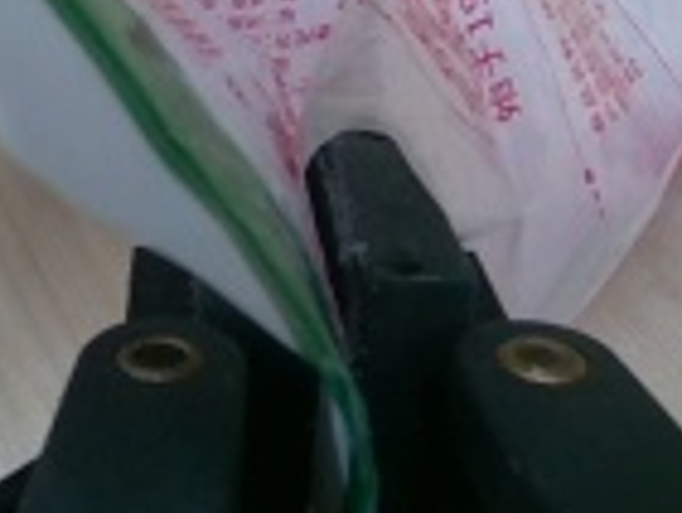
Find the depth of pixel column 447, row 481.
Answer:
roughly 78 millimetres
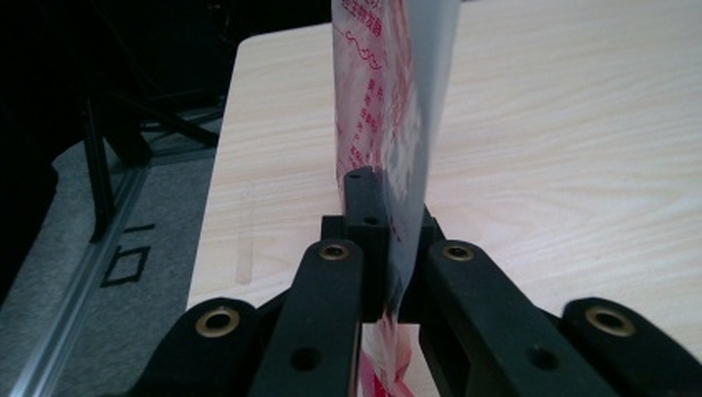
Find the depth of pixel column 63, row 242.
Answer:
roughly 1045 millimetres
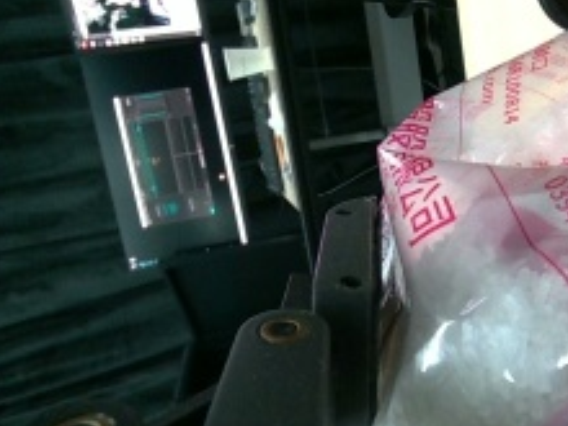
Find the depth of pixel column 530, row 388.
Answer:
roughly 65 millimetres
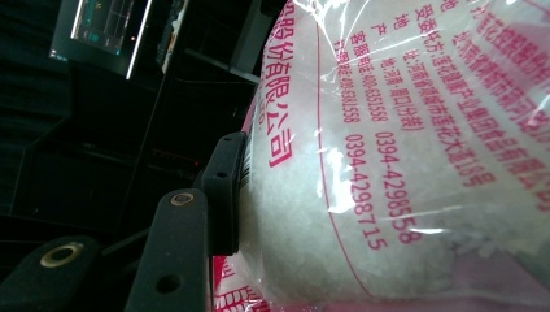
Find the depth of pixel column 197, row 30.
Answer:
roughly 1633 millimetres
